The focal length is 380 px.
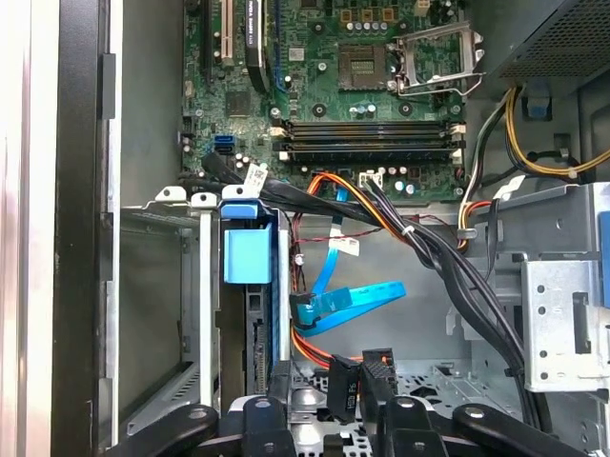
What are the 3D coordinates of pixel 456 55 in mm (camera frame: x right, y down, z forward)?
(132, -153, 323)

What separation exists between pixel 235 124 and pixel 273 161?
0.047 m

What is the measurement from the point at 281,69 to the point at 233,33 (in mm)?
52

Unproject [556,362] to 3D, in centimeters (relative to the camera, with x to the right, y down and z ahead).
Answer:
(11.8, 6.0, 17.4)

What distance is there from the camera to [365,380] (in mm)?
138

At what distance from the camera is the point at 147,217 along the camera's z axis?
243mm

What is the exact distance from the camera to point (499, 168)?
331 millimetres

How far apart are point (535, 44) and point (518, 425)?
251 millimetres

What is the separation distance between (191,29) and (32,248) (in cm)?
24.9

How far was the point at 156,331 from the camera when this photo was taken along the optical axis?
269 millimetres

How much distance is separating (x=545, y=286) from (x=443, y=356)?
179 mm

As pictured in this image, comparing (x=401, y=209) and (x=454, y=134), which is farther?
(x=401, y=209)

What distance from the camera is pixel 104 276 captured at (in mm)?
173

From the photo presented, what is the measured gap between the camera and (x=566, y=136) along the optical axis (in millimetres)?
332

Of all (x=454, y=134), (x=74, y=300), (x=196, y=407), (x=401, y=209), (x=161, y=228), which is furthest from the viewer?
(x=401, y=209)

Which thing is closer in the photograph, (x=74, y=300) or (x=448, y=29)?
(x=74, y=300)

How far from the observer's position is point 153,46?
26.3 centimetres

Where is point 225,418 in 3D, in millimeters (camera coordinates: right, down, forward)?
(-23, 54, 109)

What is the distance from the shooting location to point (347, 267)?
340 mm

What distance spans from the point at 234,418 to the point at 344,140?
254 mm

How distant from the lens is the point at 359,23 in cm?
32.4

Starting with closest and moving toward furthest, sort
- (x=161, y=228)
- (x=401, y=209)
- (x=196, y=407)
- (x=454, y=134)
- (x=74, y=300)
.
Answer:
1. (x=196, y=407)
2. (x=74, y=300)
3. (x=161, y=228)
4. (x=454, y=134)
5. (x=401, y=209)

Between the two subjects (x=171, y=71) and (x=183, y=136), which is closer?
(x=171, y=71)
